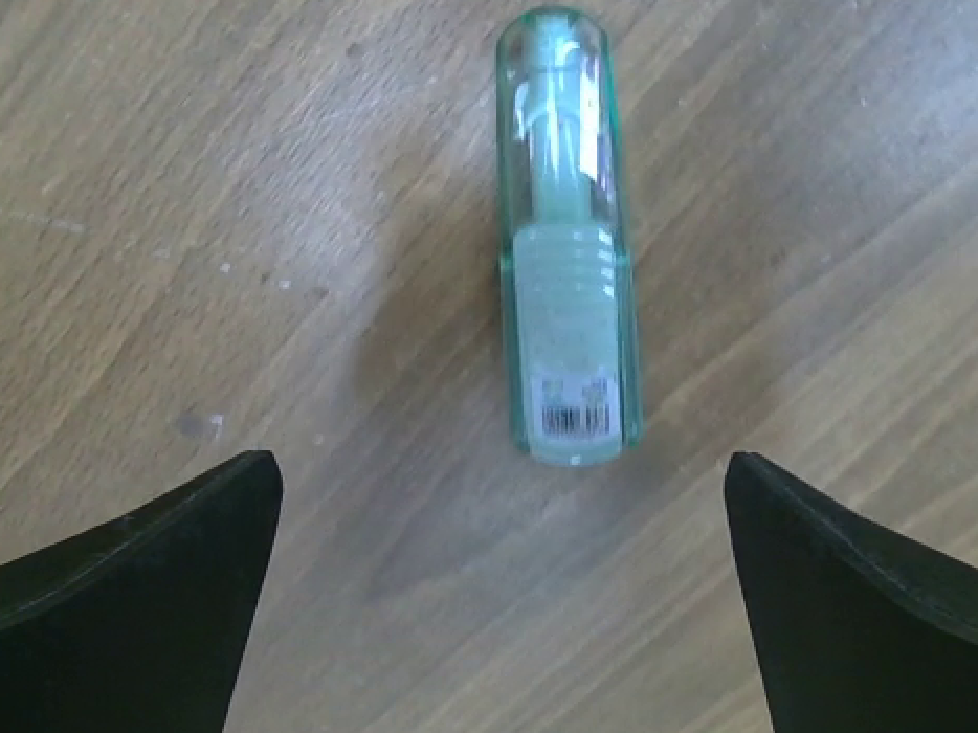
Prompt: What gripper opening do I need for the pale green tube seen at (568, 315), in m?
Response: I'd say 0.024 meters.

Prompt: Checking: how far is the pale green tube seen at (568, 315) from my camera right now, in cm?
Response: 15.5 centimeters, roughly.

